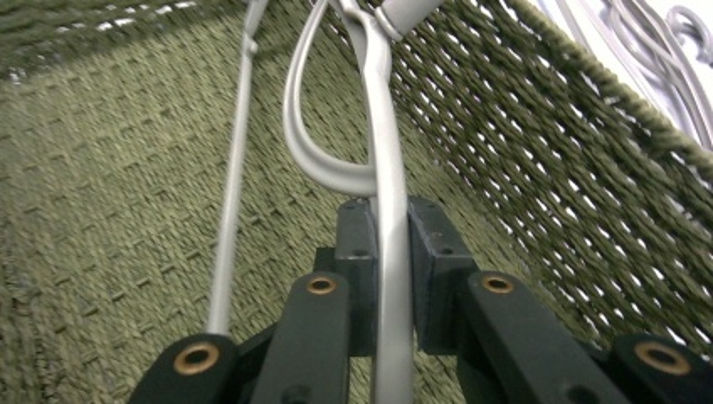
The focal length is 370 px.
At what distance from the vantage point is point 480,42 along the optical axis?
183 millimetres

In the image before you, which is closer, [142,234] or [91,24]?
[142,234]

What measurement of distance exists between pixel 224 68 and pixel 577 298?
0.893ft

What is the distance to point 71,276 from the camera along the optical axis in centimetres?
18.3

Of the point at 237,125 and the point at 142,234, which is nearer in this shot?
the point at 142,234

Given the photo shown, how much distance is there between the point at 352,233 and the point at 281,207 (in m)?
0.136

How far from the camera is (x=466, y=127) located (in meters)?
0.217

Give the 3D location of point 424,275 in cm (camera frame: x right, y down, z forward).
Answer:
(1.5, 1.6, 8.0)

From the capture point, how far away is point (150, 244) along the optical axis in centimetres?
19.6

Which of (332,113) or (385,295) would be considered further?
(332,113)

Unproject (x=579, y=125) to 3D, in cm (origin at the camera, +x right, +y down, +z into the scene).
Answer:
(10.1, -3.4, 16.2)

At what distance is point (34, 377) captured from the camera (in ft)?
0.532

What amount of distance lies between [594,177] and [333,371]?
0.167m

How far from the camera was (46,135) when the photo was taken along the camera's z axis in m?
0.214

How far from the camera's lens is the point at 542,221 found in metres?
0.204

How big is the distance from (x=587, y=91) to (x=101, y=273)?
24.6 cm

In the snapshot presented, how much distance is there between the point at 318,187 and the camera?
8.98 inches
